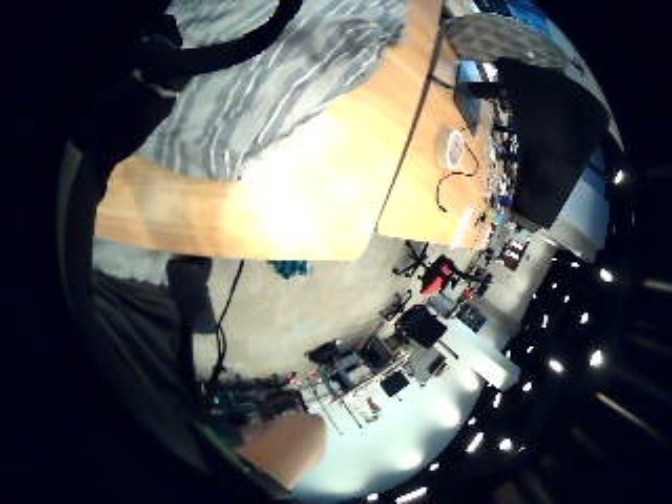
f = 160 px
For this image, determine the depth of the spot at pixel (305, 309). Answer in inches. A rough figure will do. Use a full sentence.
The spot at pixel (305, 309) has a depth from the camera of 51 in.
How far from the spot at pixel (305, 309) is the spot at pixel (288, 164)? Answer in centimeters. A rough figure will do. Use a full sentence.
The straight-line distance between the spot at pixel (288, 164) and the spot at pixel (305, 309) is 139 cm.
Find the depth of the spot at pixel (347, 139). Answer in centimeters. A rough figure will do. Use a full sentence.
From where the picture was taken, the spot at pixel (347, 139) is about 20 cm away.
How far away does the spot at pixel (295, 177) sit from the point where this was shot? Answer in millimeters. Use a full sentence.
From where the picture was taken, the spot at pixel (295, 177) is about 180 mm away.
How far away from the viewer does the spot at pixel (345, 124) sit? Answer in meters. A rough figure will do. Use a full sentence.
Looking through the camera, the spot at pixel (345, 124) is about 0.19 m away.
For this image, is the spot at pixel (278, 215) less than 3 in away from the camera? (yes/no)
No.
